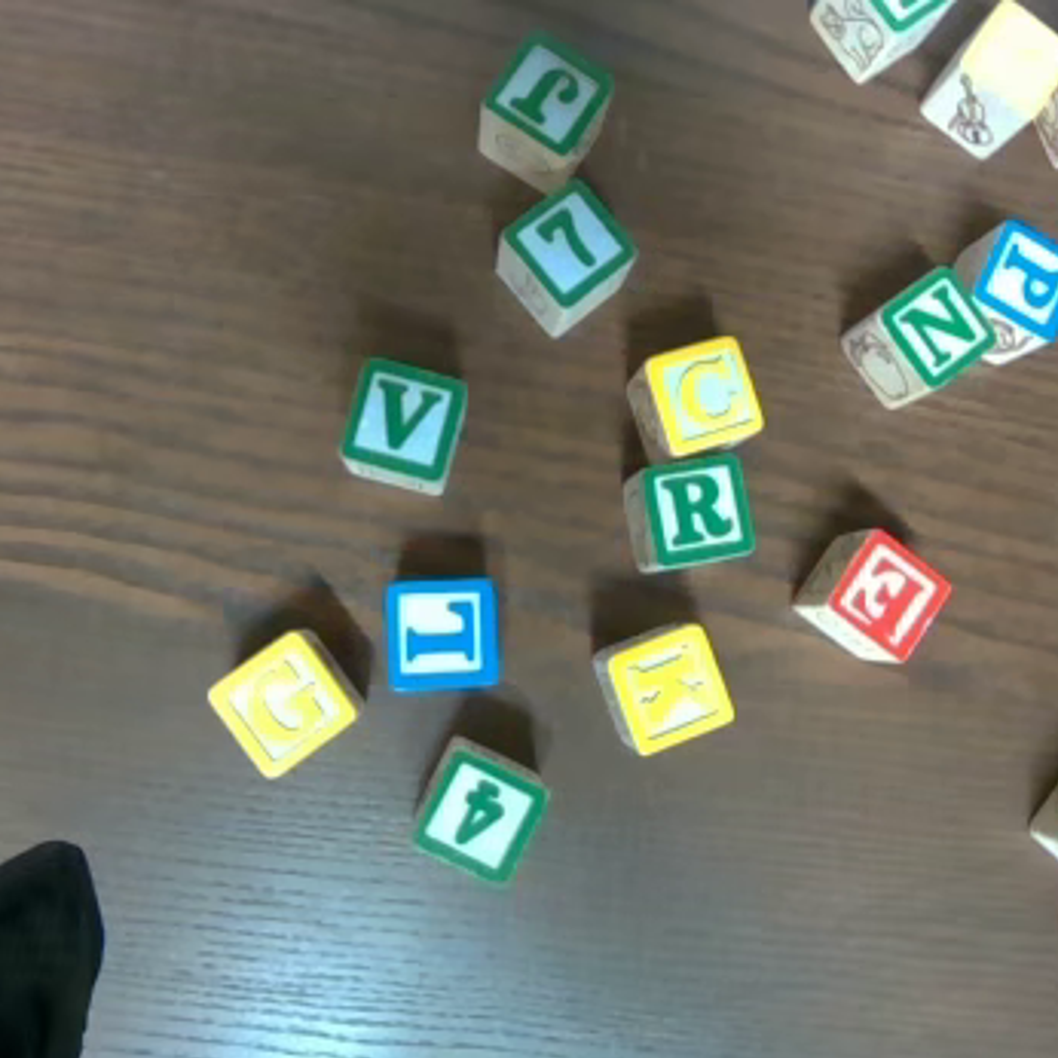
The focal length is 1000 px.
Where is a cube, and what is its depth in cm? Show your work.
Position in the image: (282, 698)
Edge pixels: (238, 738), (333, 666)
Size in pixels = sqrt((333 - 238)^2 + (738 - 666)^2) = 119 px
Physical size: about 3.2 cm
Depth = focal length * physical size / size in pixels = 1000 * 3.2 / 119 = 26.9 cm
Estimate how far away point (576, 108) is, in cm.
29.3
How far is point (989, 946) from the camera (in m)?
0.323
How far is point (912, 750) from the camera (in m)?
0.324
